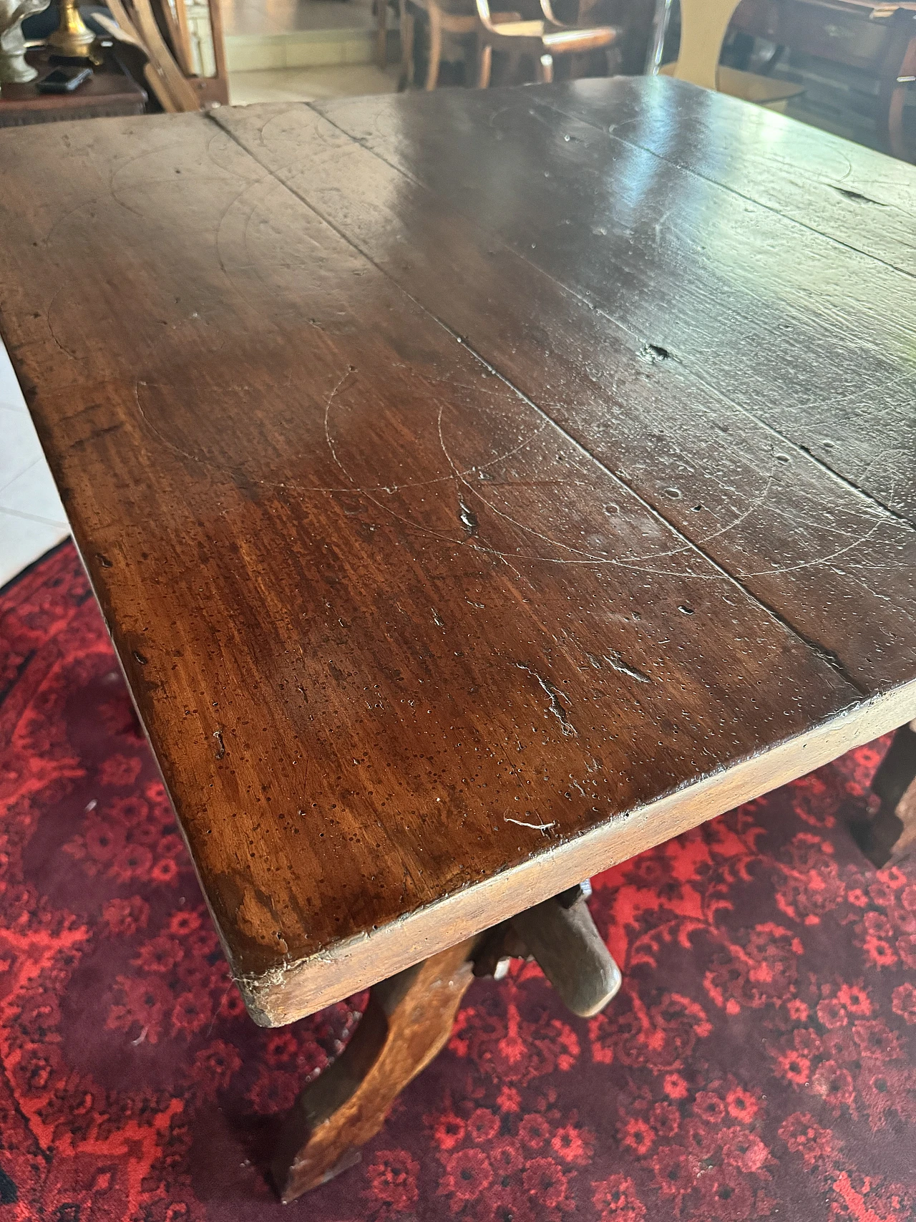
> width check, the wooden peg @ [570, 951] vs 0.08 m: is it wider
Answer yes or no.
No.
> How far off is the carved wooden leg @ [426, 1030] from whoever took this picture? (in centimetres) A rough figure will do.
Approx. 97 cm.
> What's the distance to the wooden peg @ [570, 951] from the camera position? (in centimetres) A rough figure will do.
Approx. 98 cm.
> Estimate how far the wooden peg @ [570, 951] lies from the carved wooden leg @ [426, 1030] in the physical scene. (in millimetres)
Approx. 135 mm.
